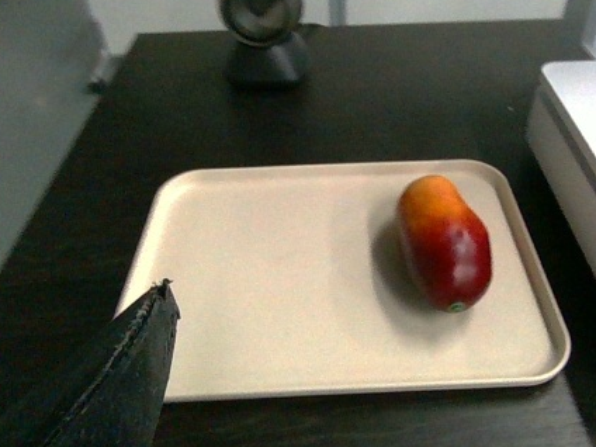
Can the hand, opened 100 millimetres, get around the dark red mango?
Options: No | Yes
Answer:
Yes
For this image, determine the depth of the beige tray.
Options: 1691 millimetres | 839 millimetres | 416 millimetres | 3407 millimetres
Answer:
416 millimetres
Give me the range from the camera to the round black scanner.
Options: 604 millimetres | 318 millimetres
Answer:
604 millimetres
